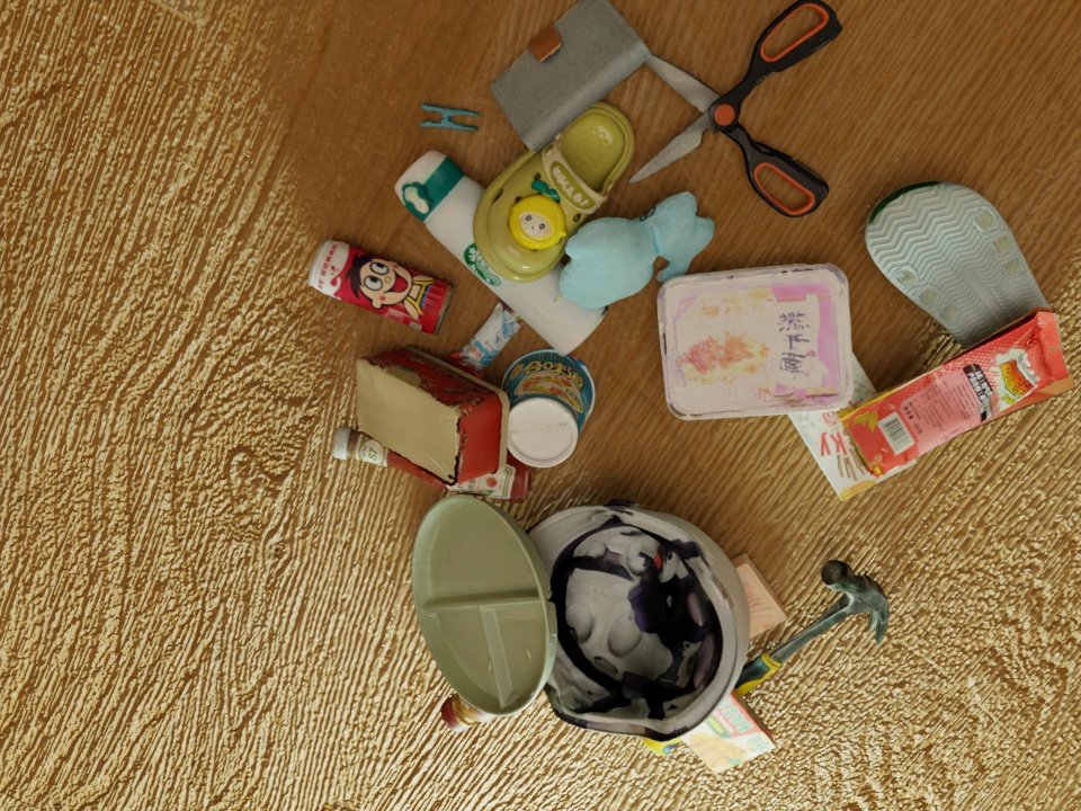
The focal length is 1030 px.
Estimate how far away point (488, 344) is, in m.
1.014
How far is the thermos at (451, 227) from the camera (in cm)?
96.9
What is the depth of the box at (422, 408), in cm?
98.4
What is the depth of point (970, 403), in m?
0.921
